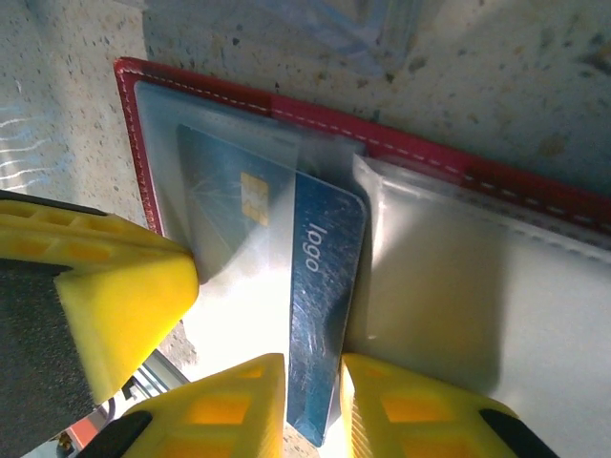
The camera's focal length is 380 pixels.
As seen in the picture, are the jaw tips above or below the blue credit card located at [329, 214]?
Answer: below
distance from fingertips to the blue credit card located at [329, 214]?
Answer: 4.4 centimetres
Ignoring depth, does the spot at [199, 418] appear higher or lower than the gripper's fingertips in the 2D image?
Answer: lower
